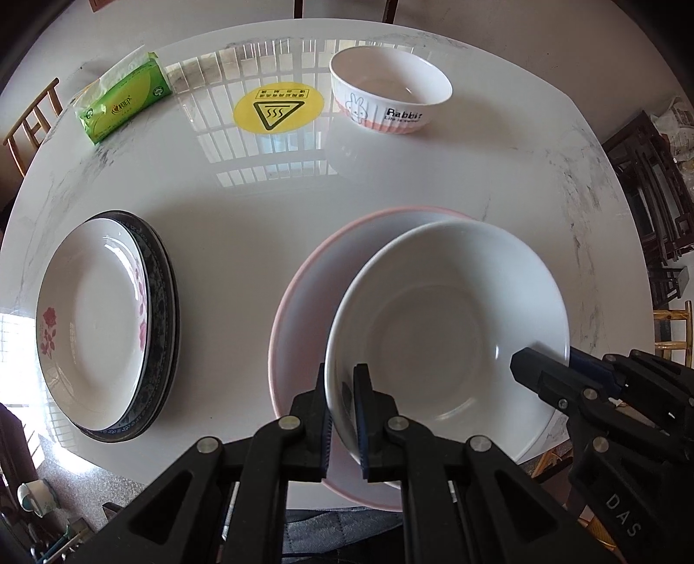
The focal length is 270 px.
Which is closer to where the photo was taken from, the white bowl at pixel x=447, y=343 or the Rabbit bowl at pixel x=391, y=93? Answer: white bowl
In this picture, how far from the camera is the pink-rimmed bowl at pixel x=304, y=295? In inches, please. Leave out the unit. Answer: 4.4
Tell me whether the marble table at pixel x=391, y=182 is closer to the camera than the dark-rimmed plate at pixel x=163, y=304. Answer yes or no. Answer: no
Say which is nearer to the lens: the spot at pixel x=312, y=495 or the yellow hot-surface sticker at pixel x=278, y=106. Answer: spot at pixel x=312, y=495
